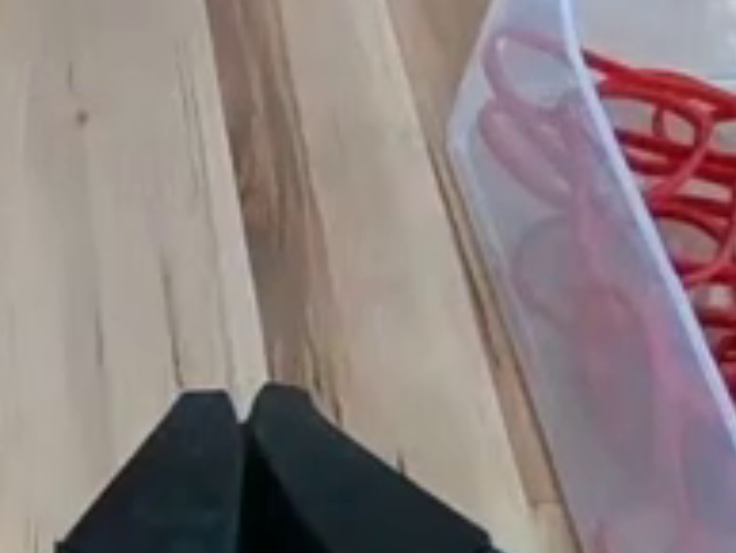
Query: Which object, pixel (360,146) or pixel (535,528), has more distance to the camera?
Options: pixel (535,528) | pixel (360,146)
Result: pixel (360,146)
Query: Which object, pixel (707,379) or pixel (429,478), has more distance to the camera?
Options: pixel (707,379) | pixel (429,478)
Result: pixel (429,478)
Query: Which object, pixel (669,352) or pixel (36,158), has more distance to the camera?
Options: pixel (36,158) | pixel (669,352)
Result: pixel (36,158)
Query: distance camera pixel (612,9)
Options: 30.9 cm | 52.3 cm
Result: 30.9 cm
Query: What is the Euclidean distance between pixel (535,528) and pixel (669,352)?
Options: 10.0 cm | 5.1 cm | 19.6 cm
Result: 5.1 cm
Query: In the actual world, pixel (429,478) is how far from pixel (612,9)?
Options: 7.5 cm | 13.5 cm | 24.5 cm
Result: 13.5 cm
